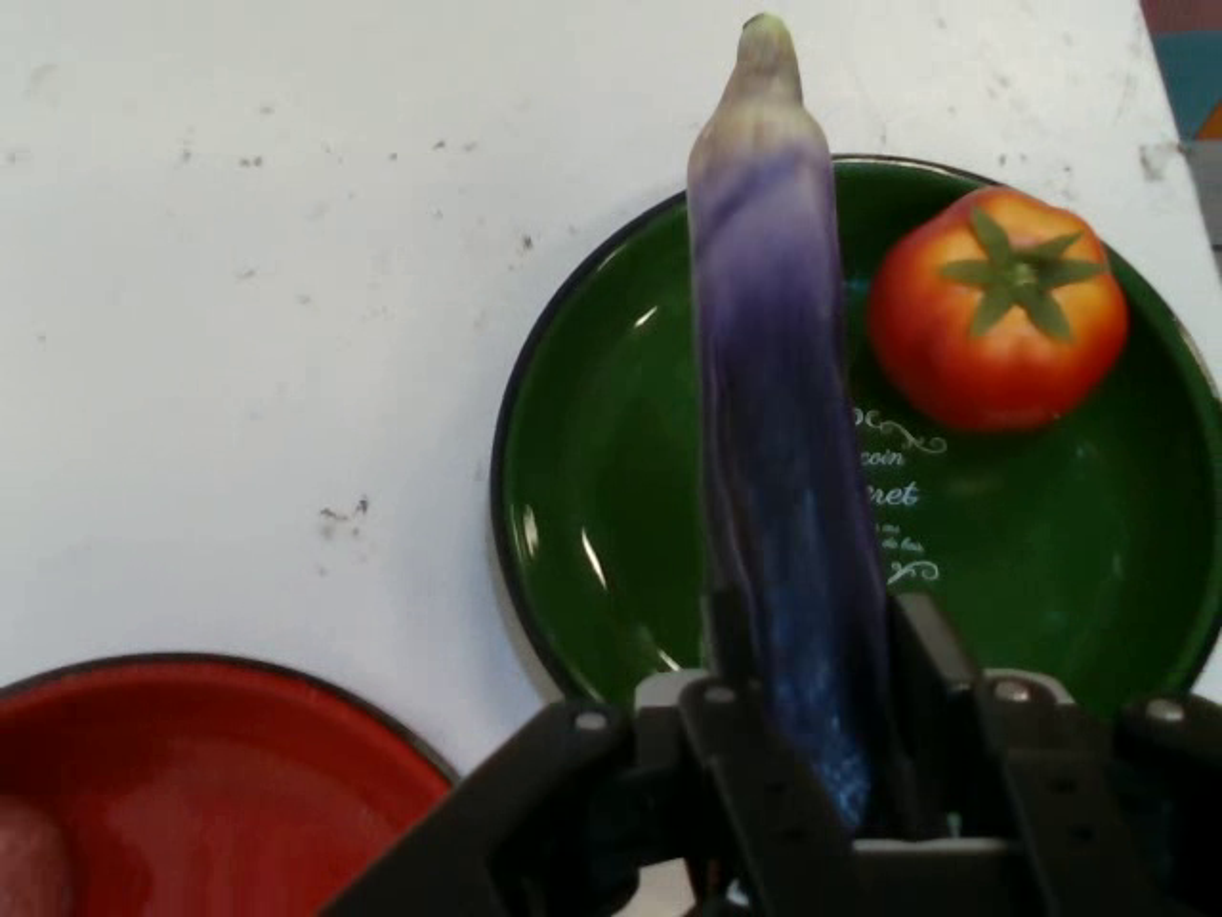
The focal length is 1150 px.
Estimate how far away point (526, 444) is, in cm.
36.9
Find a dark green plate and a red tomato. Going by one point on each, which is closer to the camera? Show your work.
Dark green plate: pixel (1062, 543), depth ≈ 37.3 cm
Red tomato: pixel (999, 314), depth ≈ 33.7 cm
Depths: 33.7 < 37.3
Closer to the camera: red tomato
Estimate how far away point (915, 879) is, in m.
0.104
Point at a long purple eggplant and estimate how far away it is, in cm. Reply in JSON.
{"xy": [791, 545], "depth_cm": 17.5}
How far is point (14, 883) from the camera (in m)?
0.316
